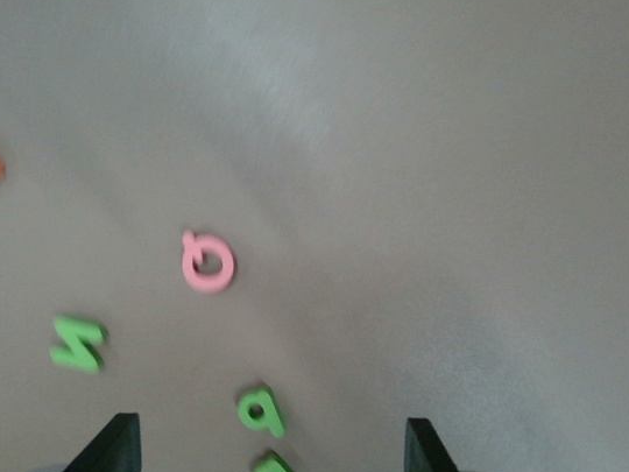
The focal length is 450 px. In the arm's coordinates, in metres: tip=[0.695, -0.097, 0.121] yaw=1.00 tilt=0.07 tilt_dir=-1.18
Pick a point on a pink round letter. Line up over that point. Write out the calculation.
Pink round letter: at (203, 245)
Where the gripper would land: (293, 336)
Error right in the picture ≈ -0.054 m
Error up in the picture ≈ 0.060 m
Picture right, in the arm's axes = (cos(yaw), sin(yaw)) = (cos(1.00), sin(1.00)) = (0.540, 0.841)
Picture up, in the arm's axes = (-sin(yaw), cos(yaw)) = (-0.841, 0.540)
Move = error right · picture right + error up · picture up = -0.054 · (0.540, 0.841) + 0.060 · (-0.841, 0.540) = (-0.080, -0.013) m
Goal = tip + move = (0.695, -0.097) + (-0.080, -0.013) = (0.615, -0.110) m
Length of the move = √((-0.080)² + (-0.013)²) = 0.081 m
Lined up before the move (within 0.02 m)? 0.081 ≥ 0.02, so no
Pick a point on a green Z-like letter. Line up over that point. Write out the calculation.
Green Z-like letter: at (79, 333)
Where the gripper would land: (293, 336)
Error right in the picture ≈ -0.138 m
Error up in the picture ≈ 0.004 m
Picture right, in the arm's axes = (cos(yaw), sin(yaw)) = (cos(1.00), sin(1.00)) = (0.540, 0.841)
Picture up, in the arm's axes = (-sin(yaw), cos(yaw)) = (-0.841, 0.540)
Move = error right · picture right + error up · picture up = -0.138 · (0.540, 0.841) + 0.004 · (-0.841, 0.540) = (-0.078, -0.114) m
Goal = tip + move = (0.695, -0.097) + (-0.078, -0.114) = (0.617, -0.211) m
Length of the move = √((-0.078)² + (-0.114)²) = 0.138 m
Lined up before the move (within 0.02 m)? 0.138 ≥ 0.02, so no
